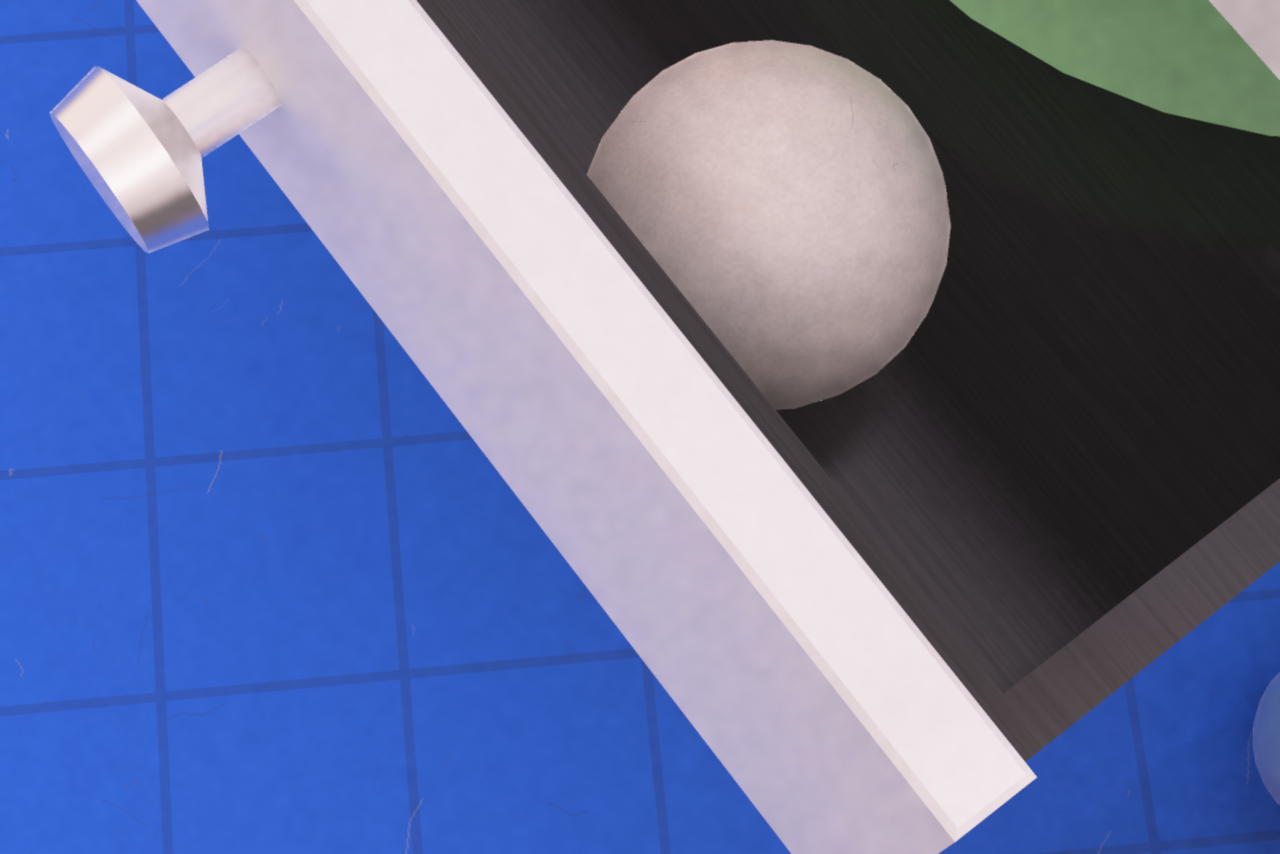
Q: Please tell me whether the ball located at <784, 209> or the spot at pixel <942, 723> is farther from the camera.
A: ball located at <784, 209>
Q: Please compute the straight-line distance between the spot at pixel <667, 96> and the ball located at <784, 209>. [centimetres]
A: 2.7
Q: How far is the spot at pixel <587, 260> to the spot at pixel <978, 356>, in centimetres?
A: 12.8
